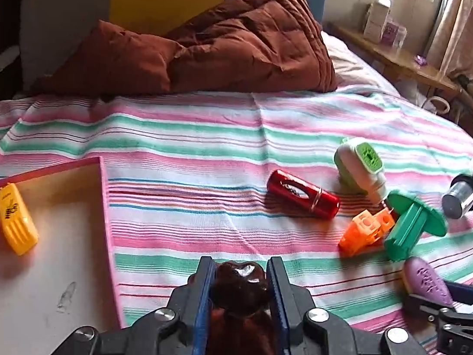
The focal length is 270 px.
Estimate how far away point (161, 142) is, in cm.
28.2
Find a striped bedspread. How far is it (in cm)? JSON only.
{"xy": [203, 150], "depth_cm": 28.5}
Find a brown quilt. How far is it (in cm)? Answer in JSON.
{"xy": [229, 51], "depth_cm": 35.0}
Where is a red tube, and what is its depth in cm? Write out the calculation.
Pixel: (303, 194)
Opposite edges: (268, 178), (337, 212)
Size in pixels = sqrt((337 - 268)^2 + (212 - 178)^2) = 77 px
Real size: about 7.3 cm
Depth = focal length * real size / size in pixels = 270 * 7.3 / 77 = 25.6 cm
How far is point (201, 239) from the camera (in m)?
0.210
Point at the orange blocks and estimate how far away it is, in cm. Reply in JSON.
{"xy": [365, 233], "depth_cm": 19.7}
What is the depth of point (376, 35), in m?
0.889
